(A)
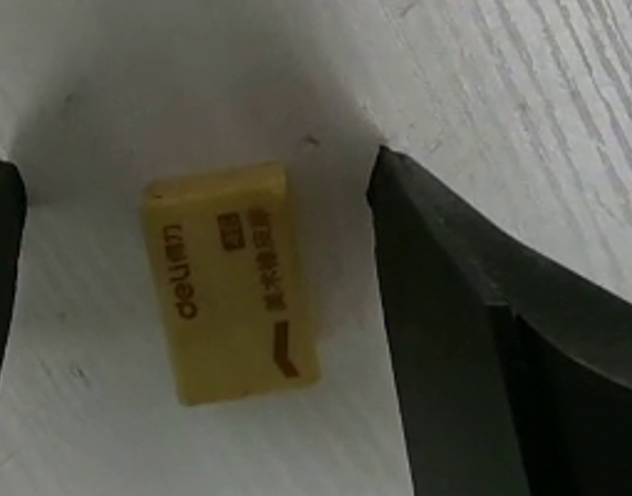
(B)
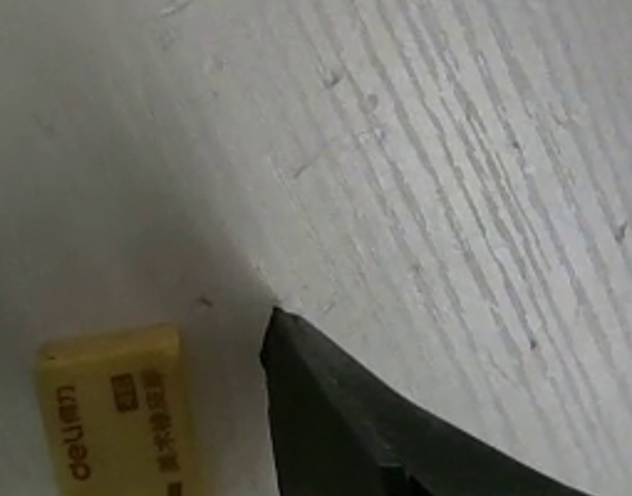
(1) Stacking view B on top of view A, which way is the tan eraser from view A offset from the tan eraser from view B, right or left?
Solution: Right
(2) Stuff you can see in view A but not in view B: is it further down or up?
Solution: Down
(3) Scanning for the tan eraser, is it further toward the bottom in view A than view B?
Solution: No
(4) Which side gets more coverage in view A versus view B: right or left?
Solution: Left
